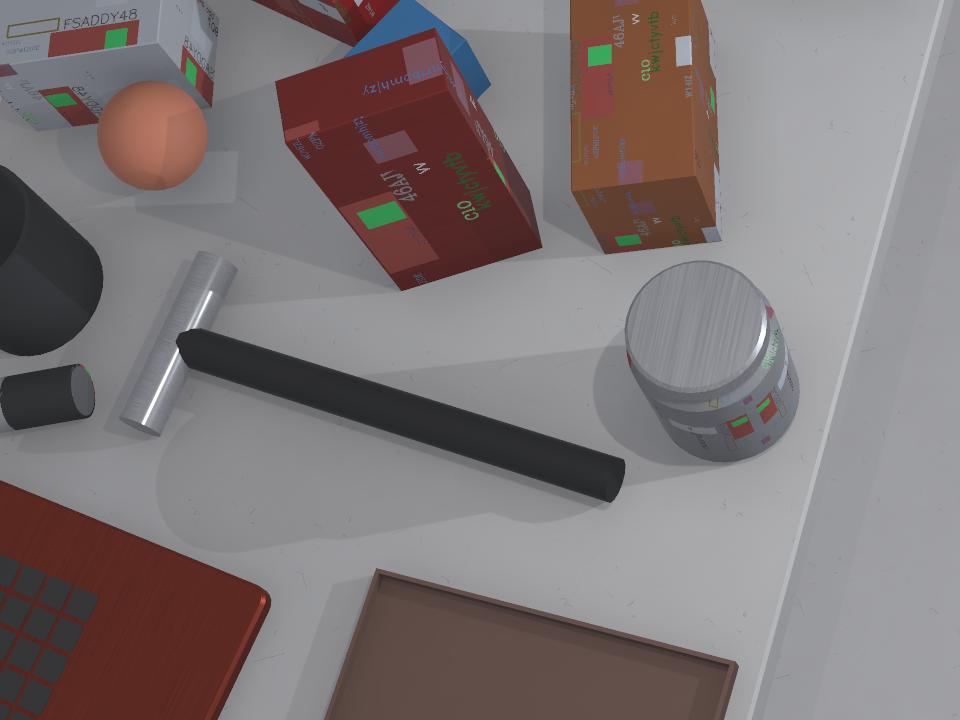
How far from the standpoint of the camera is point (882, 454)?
1.896m

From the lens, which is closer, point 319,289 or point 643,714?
point 643,714

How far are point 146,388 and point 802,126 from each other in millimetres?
405

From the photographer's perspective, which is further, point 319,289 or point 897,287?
point 897,287

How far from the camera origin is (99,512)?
1131mm

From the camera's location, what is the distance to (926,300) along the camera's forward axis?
6.374ft

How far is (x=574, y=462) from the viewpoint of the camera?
1.029 meters

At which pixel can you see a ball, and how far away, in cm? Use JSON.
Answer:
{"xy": [152, 135], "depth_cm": 114.9}

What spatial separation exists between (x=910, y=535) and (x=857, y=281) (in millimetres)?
861

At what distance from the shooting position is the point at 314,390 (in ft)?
3.584

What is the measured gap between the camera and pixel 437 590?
3.429 feet

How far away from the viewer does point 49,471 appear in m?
1.151

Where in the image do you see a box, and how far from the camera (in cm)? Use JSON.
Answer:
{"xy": [644, 123], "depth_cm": 103.0}

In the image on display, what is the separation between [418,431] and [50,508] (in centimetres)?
23.0

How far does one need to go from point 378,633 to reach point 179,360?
0.207 m

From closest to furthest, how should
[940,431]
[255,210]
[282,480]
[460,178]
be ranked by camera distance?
1. [460,178]
2. [282,480]
3. [255,210]
4. [940,431]

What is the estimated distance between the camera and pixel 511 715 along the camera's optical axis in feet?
3.313

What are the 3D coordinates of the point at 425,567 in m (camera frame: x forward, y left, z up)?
(1.059, 0.030, -0.114)

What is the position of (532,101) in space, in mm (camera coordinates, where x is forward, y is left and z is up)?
(1152, -31, 154)
